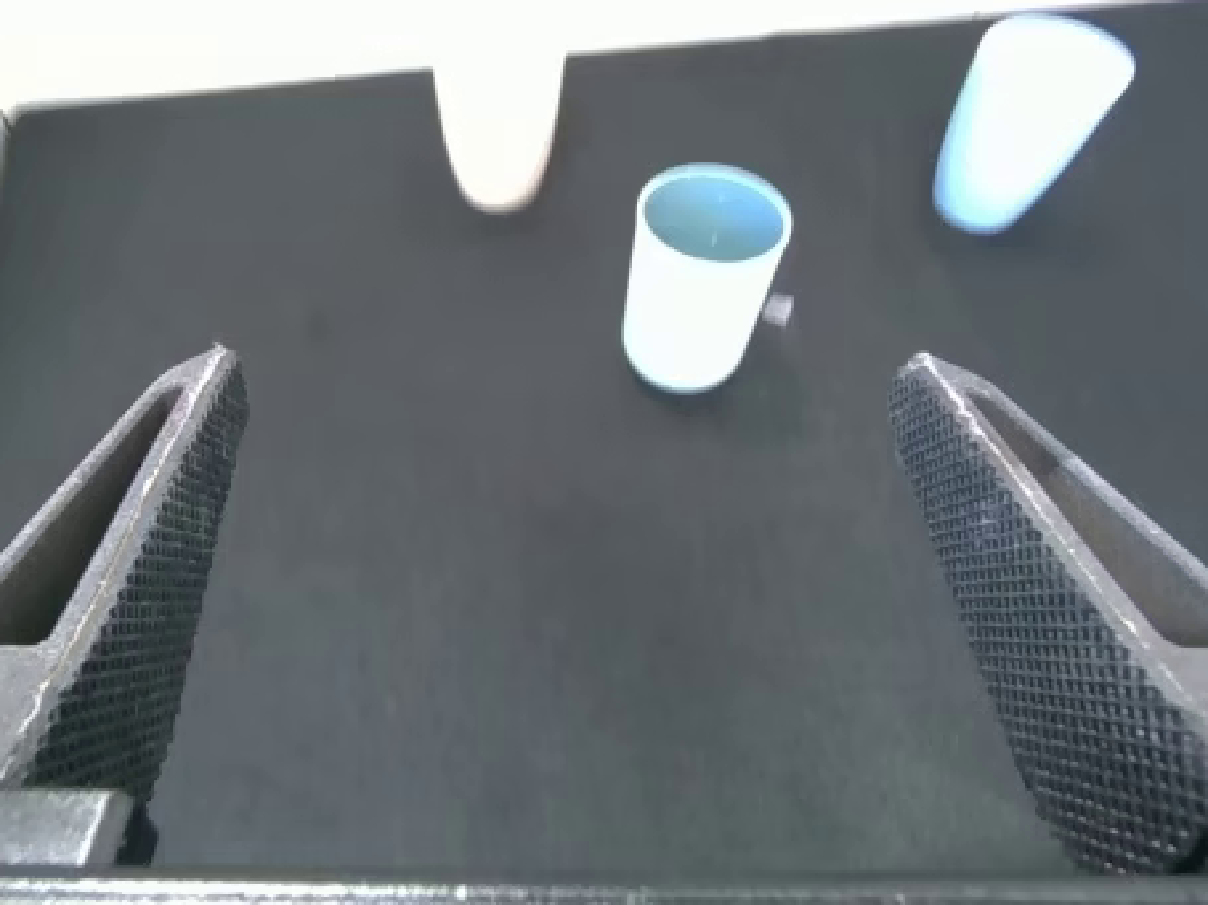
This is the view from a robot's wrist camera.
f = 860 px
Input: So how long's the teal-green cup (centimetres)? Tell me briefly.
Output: 11.5 cm or so.
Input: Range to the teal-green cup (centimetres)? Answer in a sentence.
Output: I'd say 38.5 cm.
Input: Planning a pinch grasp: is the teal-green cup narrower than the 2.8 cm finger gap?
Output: No
